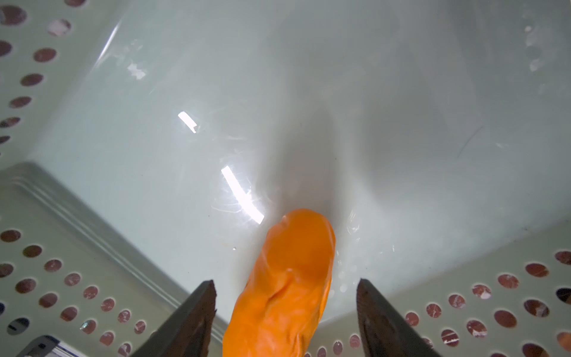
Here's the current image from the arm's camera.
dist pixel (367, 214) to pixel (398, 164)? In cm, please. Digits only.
3.5
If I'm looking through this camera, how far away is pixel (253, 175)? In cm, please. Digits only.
12.4
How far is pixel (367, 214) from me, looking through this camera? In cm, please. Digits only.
12.9
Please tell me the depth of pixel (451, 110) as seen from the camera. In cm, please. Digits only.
10.2
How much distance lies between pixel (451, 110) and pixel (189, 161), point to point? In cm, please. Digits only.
14.6
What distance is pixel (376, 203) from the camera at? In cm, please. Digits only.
12.5
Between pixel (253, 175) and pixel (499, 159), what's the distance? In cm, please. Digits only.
13.8
